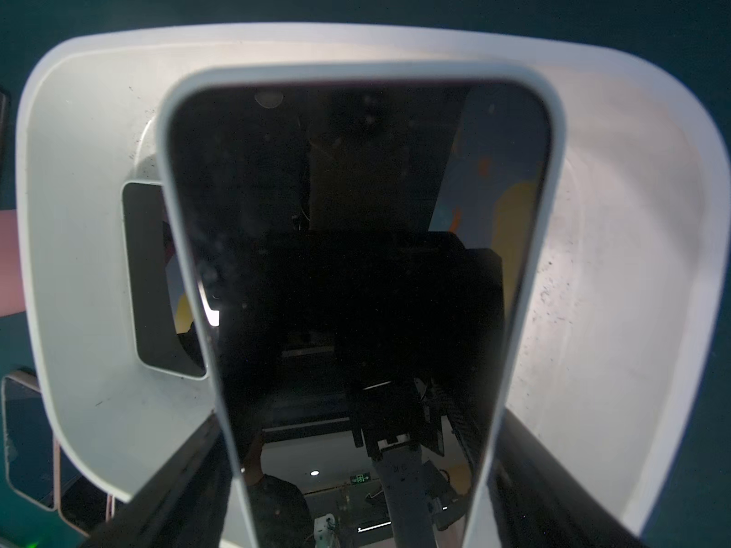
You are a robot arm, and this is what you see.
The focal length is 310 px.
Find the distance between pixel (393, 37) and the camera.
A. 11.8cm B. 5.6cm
A. 11.8cm
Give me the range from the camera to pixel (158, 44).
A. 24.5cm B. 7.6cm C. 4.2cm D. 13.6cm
D. 13.6cm
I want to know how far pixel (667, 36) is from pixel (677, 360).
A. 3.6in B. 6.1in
B. 6.1in
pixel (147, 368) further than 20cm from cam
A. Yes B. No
A. Yes
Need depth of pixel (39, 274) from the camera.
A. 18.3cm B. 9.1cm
A. 18.3cm
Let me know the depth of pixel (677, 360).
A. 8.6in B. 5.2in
B. 5.2in
